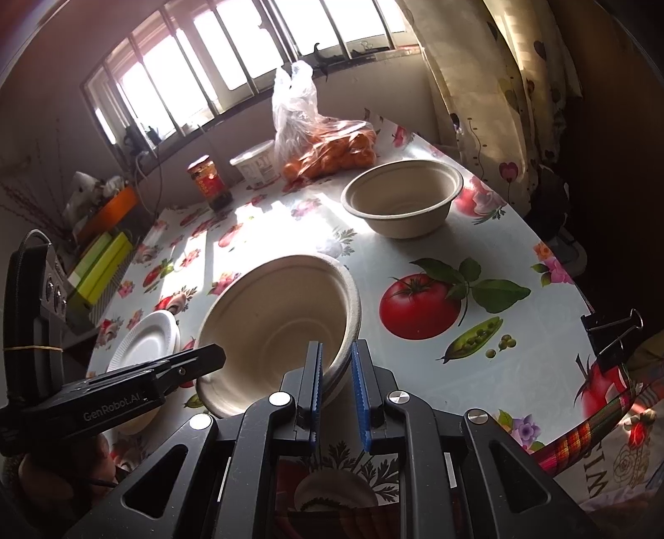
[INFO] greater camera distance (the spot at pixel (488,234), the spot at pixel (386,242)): The spot at pixel (386,242)
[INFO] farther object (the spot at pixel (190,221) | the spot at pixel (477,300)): The spot at pixel (190,221)
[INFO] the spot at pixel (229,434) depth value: 6.0 cm
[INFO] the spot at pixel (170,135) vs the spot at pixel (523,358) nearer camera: The spot at pixel (523,358)
